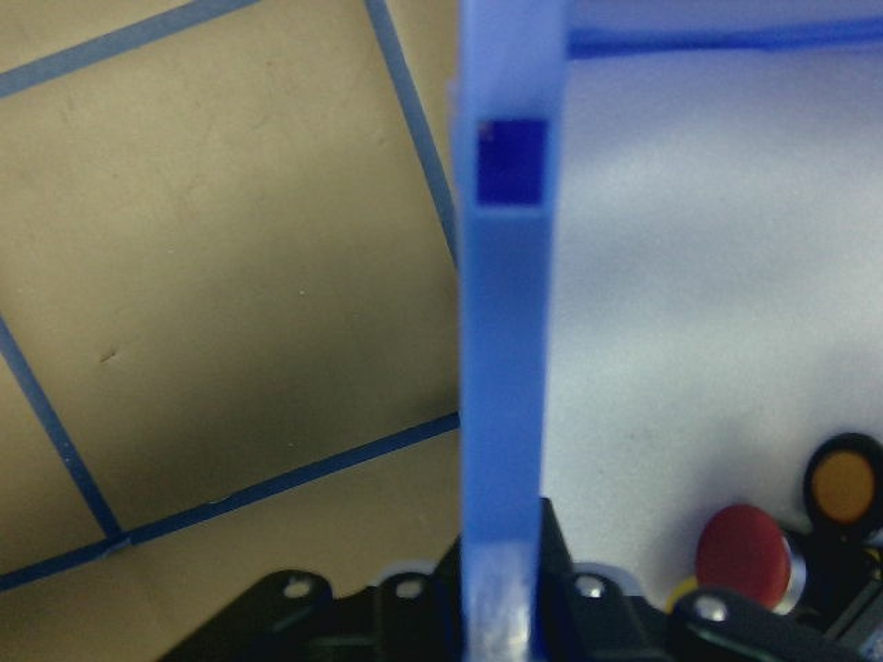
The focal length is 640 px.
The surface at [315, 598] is 25 cm above the work surface.
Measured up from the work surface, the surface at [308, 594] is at 25 cm.
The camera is 34 cm above the work surface.
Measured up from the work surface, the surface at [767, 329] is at 10 cm.
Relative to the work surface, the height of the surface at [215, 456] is 0 cm.
